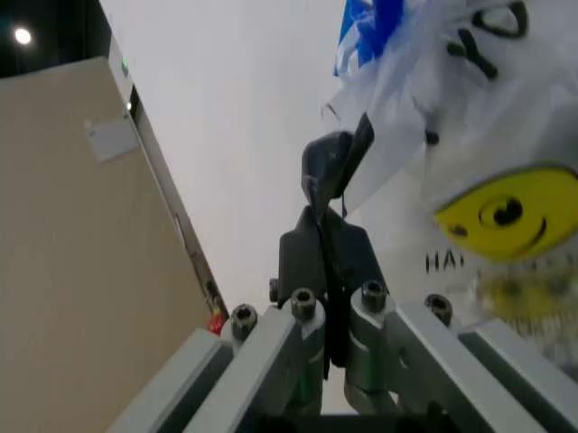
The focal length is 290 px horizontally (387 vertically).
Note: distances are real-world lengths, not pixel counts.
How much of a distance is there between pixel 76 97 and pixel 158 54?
1.510m

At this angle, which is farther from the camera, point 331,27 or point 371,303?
point 331,27

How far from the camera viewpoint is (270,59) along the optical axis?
49.2cm

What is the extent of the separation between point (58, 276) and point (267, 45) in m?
1.752

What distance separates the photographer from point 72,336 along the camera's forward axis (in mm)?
1625

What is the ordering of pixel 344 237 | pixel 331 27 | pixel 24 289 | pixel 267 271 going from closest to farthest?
pixel 344 237, pixel 331 27, pixel 267 271, pixel 24 289

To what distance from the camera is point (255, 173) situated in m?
0.605

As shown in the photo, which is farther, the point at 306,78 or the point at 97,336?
the point at 97,336

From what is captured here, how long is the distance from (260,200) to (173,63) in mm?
327

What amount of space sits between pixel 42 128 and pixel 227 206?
166.1cm

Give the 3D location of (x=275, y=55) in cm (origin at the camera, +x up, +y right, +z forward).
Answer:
(19.9, -1.6, 48.2)

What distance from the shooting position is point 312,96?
455 millimetres

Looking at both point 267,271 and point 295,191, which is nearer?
point 295,191

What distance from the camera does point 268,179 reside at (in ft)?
1.906

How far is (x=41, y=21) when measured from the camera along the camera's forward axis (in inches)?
123.91

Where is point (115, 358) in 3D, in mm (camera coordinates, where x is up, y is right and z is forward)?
(-631, -1005, 1707)

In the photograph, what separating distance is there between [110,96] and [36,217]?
0.718m

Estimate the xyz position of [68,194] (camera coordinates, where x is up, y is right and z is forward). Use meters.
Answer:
(0.096, -1.277, 1.701)

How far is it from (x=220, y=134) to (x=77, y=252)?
151.9cm

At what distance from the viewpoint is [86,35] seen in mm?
3339

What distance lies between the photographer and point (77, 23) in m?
3.314

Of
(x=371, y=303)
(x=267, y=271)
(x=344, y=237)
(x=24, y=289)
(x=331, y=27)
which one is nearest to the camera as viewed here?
(x=371, y=303)

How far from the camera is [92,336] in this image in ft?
5.469
